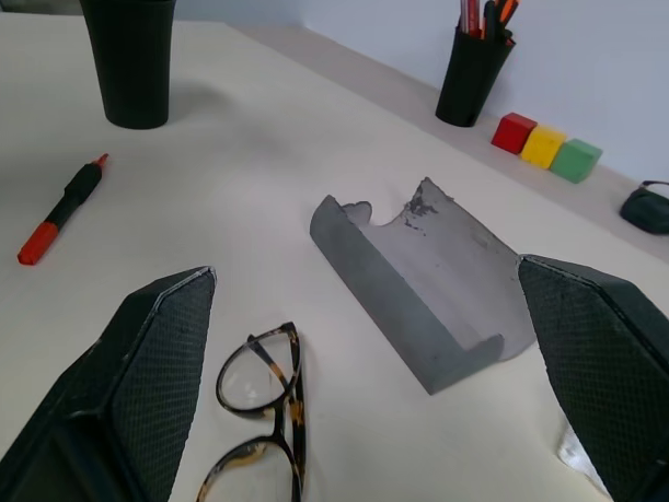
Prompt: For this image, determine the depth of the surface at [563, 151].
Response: 53.8 cm.

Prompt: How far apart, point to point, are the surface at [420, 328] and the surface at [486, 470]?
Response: 7.7 cm.

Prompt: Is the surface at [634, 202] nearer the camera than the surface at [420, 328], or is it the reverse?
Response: The surface at [420, 328].

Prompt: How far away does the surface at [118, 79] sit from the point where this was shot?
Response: 38.6 cm.

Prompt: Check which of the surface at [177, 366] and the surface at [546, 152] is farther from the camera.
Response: The surface at [546, 152].

